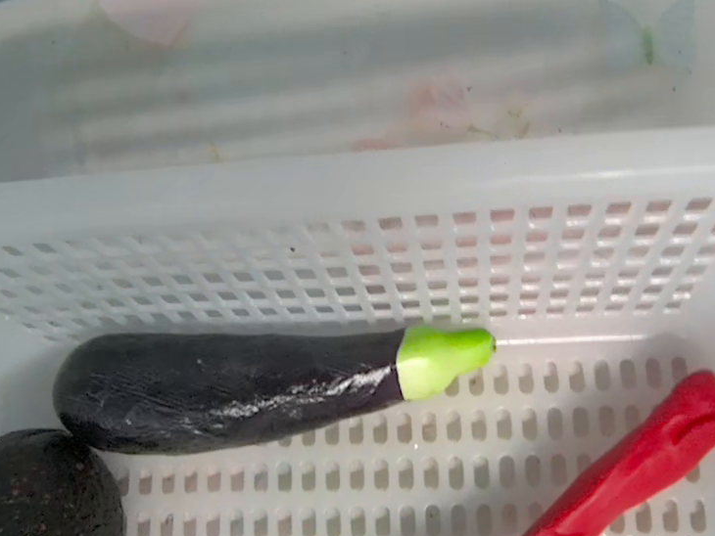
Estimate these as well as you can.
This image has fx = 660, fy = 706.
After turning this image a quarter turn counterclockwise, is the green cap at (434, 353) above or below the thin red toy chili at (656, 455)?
below
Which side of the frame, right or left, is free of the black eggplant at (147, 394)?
right
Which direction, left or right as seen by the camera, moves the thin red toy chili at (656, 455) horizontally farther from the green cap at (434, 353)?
right
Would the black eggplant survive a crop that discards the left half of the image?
no
